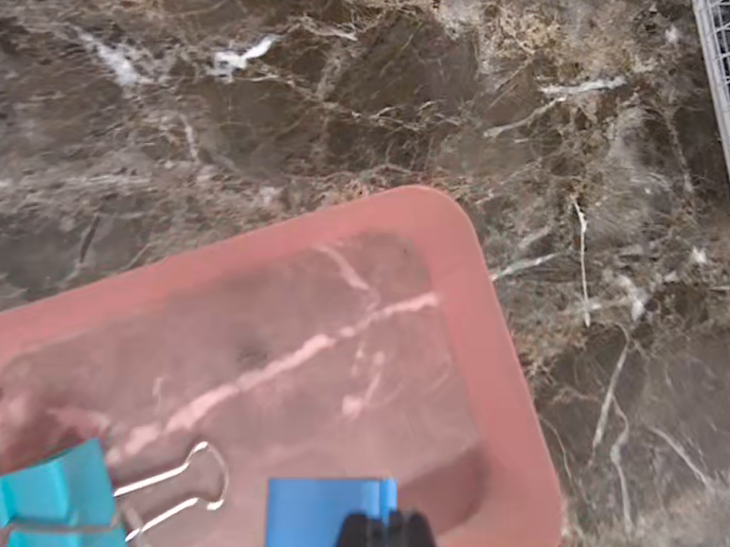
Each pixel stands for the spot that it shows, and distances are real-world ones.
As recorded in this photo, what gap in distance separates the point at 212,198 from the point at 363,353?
8.2 cm

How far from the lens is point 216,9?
25.7 centimetres

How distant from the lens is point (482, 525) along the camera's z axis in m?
0.260

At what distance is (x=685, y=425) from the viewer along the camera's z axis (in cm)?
29.1

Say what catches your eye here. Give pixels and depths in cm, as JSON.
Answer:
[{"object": "dusty-pink storage box", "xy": [204, 262], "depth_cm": 24.3}, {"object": "teal binder clip", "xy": [56, 543], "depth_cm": 21.0}]

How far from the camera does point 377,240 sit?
264 mm

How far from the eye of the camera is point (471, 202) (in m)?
0.276

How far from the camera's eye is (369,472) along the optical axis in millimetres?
256

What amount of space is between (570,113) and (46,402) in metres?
0.243

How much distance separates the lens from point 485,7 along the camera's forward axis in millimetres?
287

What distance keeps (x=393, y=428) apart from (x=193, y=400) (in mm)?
77

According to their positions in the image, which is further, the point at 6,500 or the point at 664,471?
the point at 664,471

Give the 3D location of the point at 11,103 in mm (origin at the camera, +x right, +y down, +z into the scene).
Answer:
(-131, -61, 236)

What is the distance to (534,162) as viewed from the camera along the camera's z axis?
11.24 inches

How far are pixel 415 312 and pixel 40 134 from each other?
0.518 ft

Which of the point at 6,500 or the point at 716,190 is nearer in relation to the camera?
the point at 6,500

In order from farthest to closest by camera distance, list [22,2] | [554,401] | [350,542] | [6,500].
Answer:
[554,401] > [22,2] > [6,500] > [350,542]

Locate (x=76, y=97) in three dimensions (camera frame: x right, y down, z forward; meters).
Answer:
(-0.110, -0.064, 0.241)
